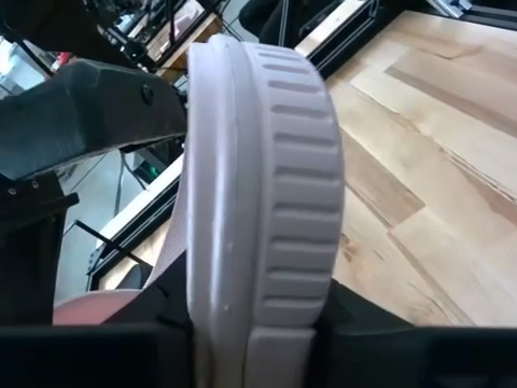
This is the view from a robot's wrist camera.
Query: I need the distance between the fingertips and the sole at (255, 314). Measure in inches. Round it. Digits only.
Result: 2
